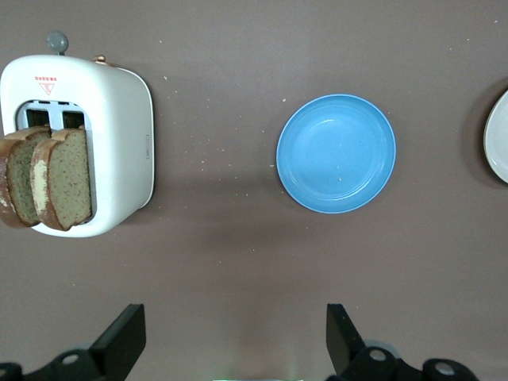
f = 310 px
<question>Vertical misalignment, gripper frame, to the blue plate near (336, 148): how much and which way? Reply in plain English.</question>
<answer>Just 10.7 cm up.</answer>
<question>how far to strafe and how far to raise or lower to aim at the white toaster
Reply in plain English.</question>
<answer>Jog 21.0 cm to the left and 16.2 cm up.</answer>
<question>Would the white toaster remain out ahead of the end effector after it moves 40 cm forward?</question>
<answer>No.</answer>
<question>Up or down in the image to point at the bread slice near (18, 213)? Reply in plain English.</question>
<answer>Up.</answer>
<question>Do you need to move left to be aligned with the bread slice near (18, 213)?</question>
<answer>Yes.</answer>
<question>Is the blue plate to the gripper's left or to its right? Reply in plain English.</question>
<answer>The answer is right.</answer>
